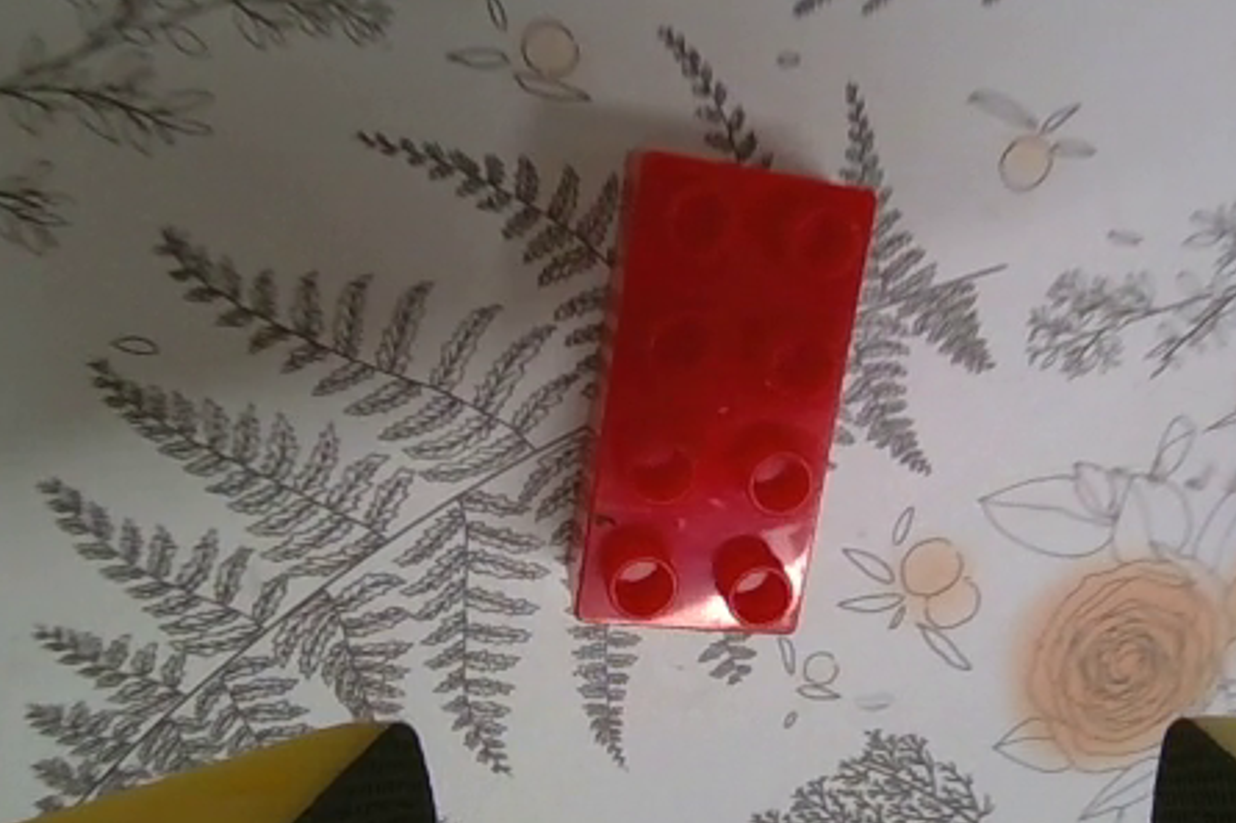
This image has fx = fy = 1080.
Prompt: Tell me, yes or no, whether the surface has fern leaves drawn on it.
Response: Yes, it does.

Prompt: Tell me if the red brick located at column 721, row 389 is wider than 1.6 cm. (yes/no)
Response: yes

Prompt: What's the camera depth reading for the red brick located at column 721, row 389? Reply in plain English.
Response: The distance from the camera to the red brick located at column 721, row 389 is 14.2 cm.

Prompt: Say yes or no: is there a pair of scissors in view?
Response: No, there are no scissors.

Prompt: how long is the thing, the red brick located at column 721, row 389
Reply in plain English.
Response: Taking its longest dimension, the red brick located at column 721, row 389 measures about 6.3 cm.

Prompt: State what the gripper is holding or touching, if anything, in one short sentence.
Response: The gripper isn't holding anything.

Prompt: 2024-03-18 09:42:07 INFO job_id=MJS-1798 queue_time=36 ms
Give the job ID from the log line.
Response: MJS-1798

